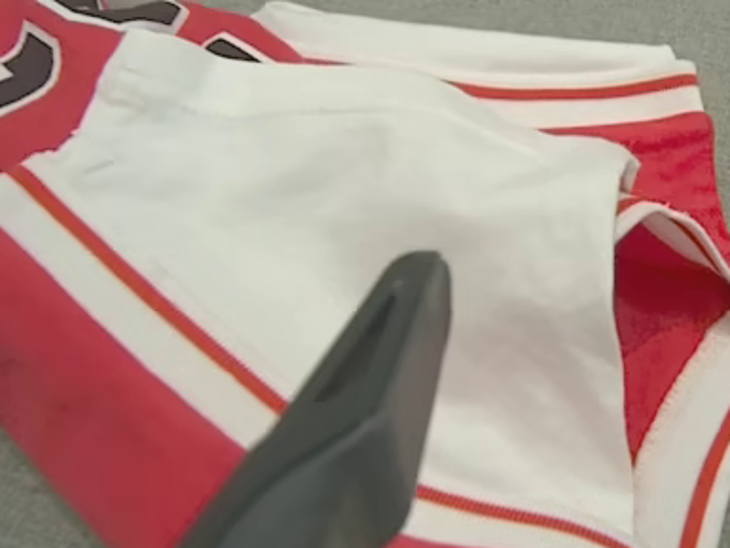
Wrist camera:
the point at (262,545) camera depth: 7.5 centimeters
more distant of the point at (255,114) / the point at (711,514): the point at (255,114)
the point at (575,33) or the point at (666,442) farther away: the point at (575,33)
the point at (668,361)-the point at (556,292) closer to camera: the point at (556,292)
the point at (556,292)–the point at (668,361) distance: 4.9 centimeters
